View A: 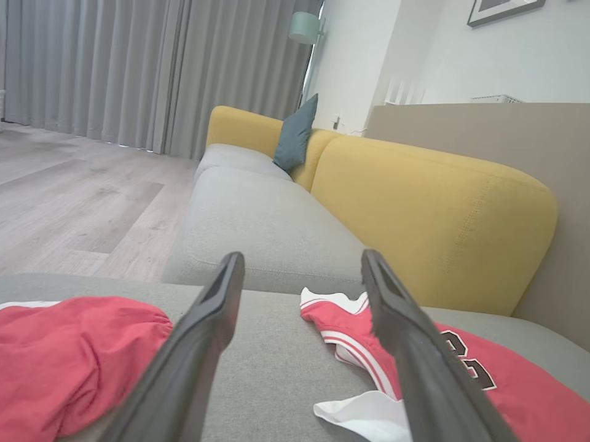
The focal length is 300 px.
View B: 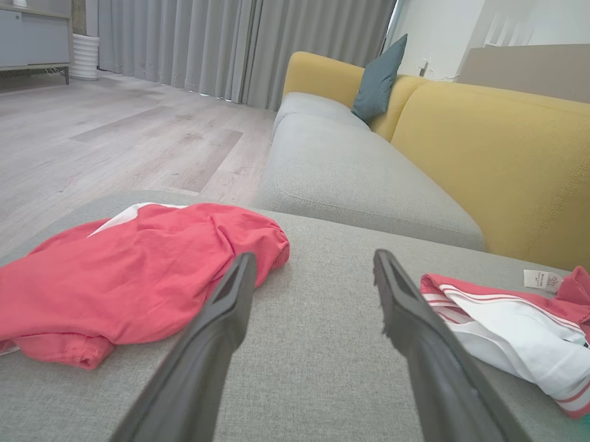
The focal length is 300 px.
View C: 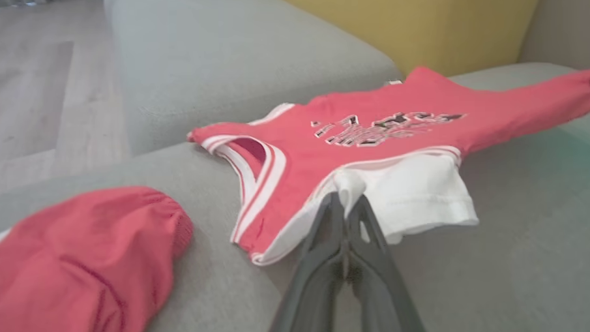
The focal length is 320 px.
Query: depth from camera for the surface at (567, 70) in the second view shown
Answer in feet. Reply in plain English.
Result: 3.2 feet, roughly.
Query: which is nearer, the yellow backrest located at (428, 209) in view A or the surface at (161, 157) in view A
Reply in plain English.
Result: I'd say the yellow backrest located at (428, 209) in view A.
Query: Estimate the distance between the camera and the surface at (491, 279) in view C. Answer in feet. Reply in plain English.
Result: Estimated at 0.7 feet.
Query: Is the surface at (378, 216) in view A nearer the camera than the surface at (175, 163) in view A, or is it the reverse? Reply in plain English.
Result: The surface at (378, 216) in view A, by the look of it.
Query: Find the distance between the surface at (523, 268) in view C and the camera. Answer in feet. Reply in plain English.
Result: I'd say 0.7 feet.
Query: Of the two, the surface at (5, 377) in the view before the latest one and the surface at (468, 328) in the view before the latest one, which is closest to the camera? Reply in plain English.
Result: The surface at (5, 377) in the view before the latest one, it seems.
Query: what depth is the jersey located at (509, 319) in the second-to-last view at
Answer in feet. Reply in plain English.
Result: Somewhere near 0.8 feet.
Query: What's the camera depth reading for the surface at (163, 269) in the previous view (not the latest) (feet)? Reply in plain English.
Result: It's roughly 0.8 feet from the lens.
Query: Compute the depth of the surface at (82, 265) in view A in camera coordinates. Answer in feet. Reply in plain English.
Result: Its depth is about 3.4 feet.
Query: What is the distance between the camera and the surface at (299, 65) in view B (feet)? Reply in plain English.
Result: Around 8.6 feet.
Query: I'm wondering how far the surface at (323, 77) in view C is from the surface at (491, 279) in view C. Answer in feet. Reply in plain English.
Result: My estimate is 1.6 feet.
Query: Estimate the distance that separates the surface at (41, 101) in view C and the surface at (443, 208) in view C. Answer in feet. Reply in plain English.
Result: About 5.4 feet.
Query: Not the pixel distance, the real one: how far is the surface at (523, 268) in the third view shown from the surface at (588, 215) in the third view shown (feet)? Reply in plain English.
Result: Somewhere around 0.4 feet.
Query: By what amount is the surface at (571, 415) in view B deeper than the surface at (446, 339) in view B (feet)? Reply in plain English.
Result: It's 0.5 feet farther away.
